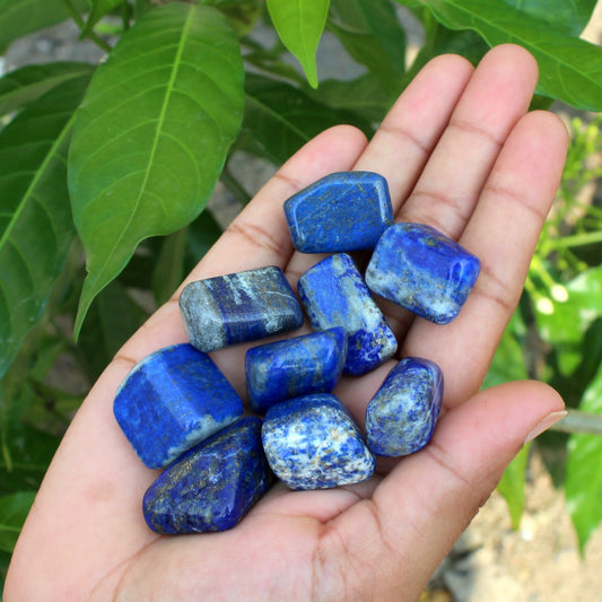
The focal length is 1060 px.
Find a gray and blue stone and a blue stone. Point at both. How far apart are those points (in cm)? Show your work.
Gray and blue stone: pixel (174, 403), depth ≈ 26.9 cm
Blue stone: pixel (210, 482), depth ≈ 25.6 cm
Difference in the image plane ≈ 2.1 cm
Depth difference = 26.9 - 25.6 = 1.3 cm
Total distance = sqrt(difference in the image plane^2 + depth difference^2) = sqrt(2.1^2 + 1.3^2) = 2.5 cm
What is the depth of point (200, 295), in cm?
27.7
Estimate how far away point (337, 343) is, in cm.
27.1
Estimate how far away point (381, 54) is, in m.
0.335
